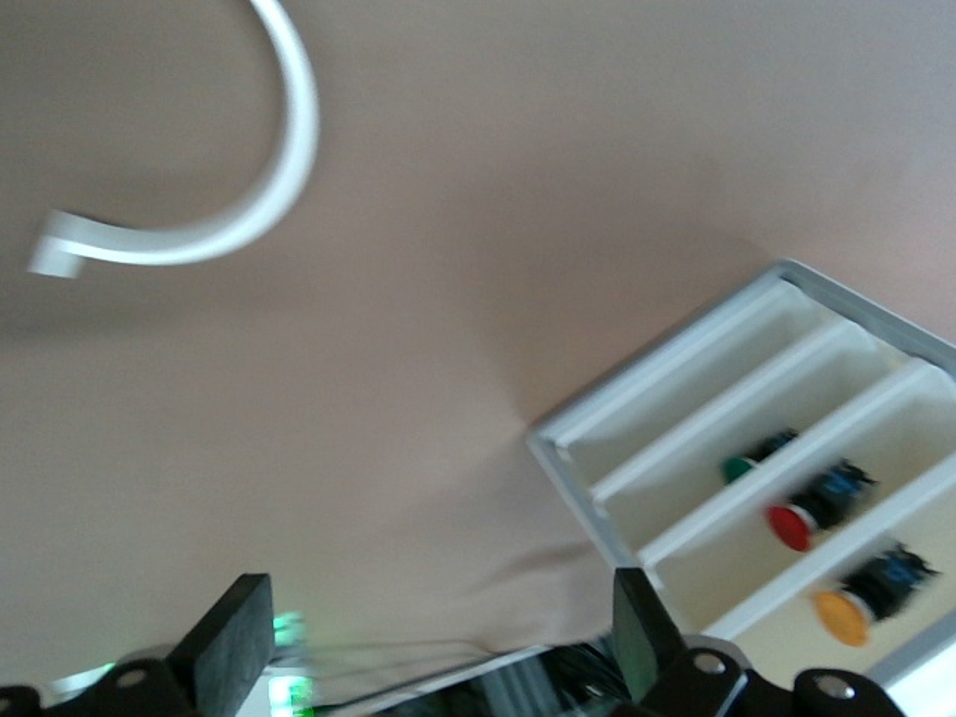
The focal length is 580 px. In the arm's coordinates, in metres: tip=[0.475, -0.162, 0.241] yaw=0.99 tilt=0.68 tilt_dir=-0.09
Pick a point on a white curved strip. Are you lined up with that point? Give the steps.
White curved strip: pixel (70, 239)
Where the gripper would land if it went straight down: (316, 230)
Error right in the image ≈ -0.118 m
Error up in the image ≈ 0.025 m
Image right, in the arm's axes = (cos(yaw), sin(yaw)) = (cos(0.99), sin(0.99)) = (0.549, 0.836)
Image up, in the arm's axes = (-sin(yaw), cos(yaw)) = (-0.836, 0.549)
Move = error right · image right + error up · image up = -0.118 · (0.549, 0.836) + 0.025 · (-0.836, 0.549) = (-0.086, -0.085) m
Target = tip + move = (0.475, -0.162) + (-0.086, -0.085) = (0.389, -0.247) m
Length of the move = √((-0.086)² + (-0.085)²) = 0.121 m
Lined up (within 0.02 m)? 0.121 ≥ 0.02, so no
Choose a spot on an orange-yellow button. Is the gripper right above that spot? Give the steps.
Orange-yellow button: pixel (841, 616)
Where the gripper would land if it went straight down: (316, 230)
Error right in the image ≈ 0.271 m
Error up in the image ≈ -0.227 m
Image right, in the arm's axes = (cos(yaw), sin(yaw)) = (cos(0.99), sin(0.99)) = (0.549, 0.836)
Image up, in the arm's axes = (-sin(yaw), cos(yaw)) = (-0.836, 0.549)
Move = error right · image right + error up · image up = 0.271 · (0.549, 0.836) + (-0.227) · (-0.836, 0.549) = (0.339, 0.102) m
Target = tip + move = (0.475, -0.162) + (0.339, 0.102) = (0.814, -0.060) m
Length of the move = √(0.339² + 0.102²) = 0.354 m
Lined up (within 0.02 m)? 0.354 ≥ 0.02, so no
